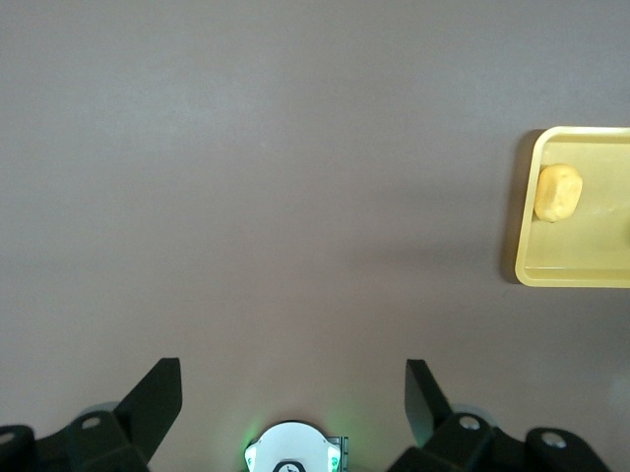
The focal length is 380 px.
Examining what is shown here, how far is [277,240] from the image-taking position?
25.03 inches

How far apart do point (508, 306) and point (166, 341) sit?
0.609 m

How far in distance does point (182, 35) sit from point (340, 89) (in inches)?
9.65

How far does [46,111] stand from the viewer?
1.911 ft

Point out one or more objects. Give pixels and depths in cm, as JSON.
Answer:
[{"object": "tray", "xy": [576, 260], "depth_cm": 65.2}, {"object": "potato", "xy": [558, 192], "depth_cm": 57.9}]

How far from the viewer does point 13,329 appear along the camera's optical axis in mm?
675

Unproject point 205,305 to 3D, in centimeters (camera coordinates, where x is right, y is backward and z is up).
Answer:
(-19.7, -66.5, -11.4)

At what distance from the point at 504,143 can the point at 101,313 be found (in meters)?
0.738

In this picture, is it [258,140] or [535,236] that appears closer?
[258,140]

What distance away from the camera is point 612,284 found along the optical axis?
642mm

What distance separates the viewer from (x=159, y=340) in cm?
68.2

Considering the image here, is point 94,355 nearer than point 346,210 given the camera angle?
No

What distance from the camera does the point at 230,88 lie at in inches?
22.70

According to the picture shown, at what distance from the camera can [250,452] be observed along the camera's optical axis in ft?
2.374

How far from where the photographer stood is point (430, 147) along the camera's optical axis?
23.68 inches

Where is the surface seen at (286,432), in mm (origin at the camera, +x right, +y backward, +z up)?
(-59, -715, -362)

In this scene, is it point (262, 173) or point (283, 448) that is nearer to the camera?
point (262, 173)

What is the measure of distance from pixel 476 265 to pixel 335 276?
24.3 centimetres
